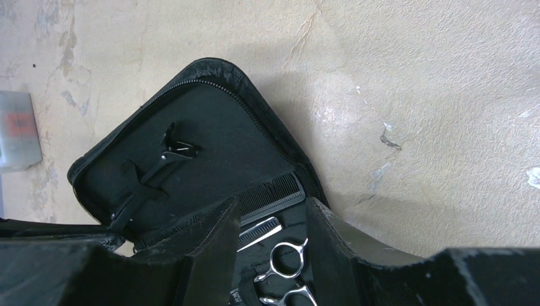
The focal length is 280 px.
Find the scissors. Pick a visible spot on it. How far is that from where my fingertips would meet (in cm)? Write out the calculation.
Where the fingertips would meet: at (271, 206), depth ≈ 14.8 cm
Scissors: at (302, 290), depth ≈ 18.0 cm
Forward = object depth - fingertip depth = 18.0 - 14.8 = 3.2 cm
Right of the fingertips ≈ 2.0 cm
Down from the fingertips ≈ 6.1 cm
Straight-line distance = sqrt(forward^2 + right^2 + down^2) = sqrt(3.2^2 + 2.0^2 + 6.1^2) = 7.2 cm
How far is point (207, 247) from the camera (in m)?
0.077
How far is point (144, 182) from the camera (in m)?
0.216
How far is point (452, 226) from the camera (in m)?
0.139
